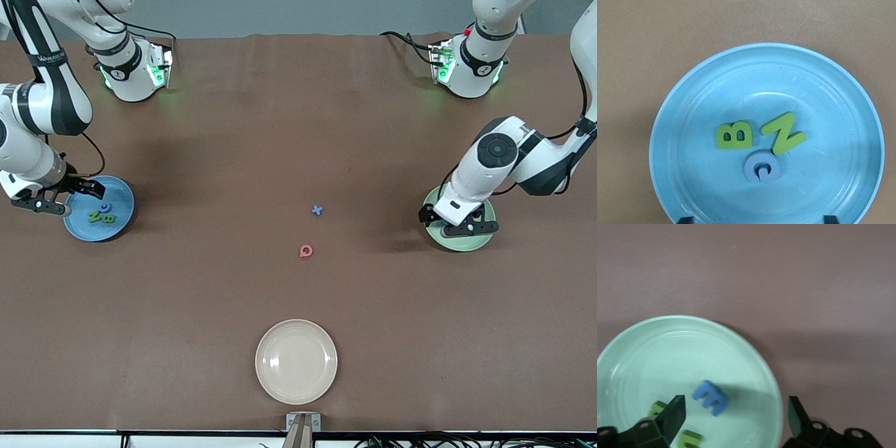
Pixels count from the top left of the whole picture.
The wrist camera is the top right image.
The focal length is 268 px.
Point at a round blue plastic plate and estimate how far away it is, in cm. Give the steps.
Position in the image: (678, 168)
Edges: (649, 154), (884, 154)
Size in the image = 884 - 649 = 235 px
Actual size: about 19.5 cm
Depth = focal length * actual size / size in the image = 268 * 19.5 / 235 = 22.2 cm
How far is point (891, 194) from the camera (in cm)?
26.5
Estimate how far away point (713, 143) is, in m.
0.237
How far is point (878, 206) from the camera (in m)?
0.267
